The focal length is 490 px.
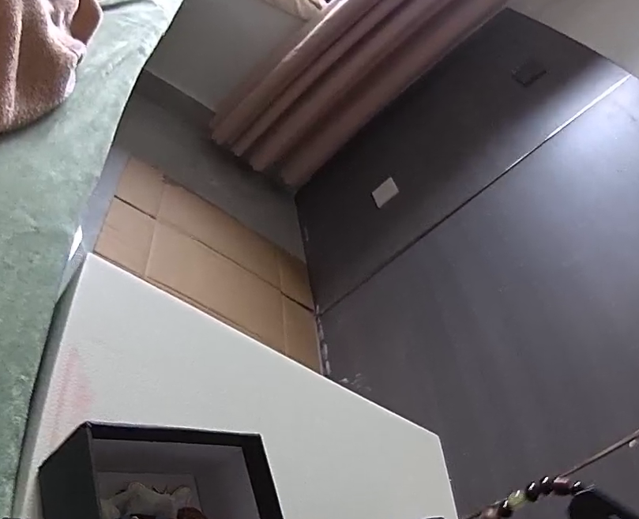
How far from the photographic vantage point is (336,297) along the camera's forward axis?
1.453 m

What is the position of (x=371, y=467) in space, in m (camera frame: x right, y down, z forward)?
(0.052, 0.182, 0.407)

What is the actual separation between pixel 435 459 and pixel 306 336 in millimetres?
871

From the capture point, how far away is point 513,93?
133.9 cm

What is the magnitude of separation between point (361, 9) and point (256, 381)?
56.19 inches

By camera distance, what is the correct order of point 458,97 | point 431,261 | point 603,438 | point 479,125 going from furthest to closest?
point 458,97, point 479,125, point 431,261, point 603,438

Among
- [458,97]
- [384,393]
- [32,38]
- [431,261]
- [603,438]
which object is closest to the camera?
[32,38]

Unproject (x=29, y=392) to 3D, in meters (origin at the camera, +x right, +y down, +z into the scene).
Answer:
(-0.156, 0.066, 0.221)

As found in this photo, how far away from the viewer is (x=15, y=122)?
0.335 meters

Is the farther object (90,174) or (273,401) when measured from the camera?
(90,174)

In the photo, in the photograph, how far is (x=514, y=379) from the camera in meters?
0.896

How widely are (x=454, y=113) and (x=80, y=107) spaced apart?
4.258 ft

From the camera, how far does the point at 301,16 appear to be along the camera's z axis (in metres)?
1.558

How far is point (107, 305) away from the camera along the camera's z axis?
0.981 feet

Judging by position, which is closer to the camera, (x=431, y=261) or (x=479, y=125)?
(x=431, y=261)

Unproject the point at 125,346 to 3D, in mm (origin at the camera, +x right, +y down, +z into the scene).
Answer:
(-123, 53, 288)

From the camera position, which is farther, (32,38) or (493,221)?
(493,221)

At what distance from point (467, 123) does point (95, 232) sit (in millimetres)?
1104

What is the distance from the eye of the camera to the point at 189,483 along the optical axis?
0.809ft

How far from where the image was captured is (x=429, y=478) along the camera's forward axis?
47.1 cm

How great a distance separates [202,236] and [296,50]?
706 millimetres

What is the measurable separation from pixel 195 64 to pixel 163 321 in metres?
1.549

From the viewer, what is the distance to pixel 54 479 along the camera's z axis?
0.572 feet
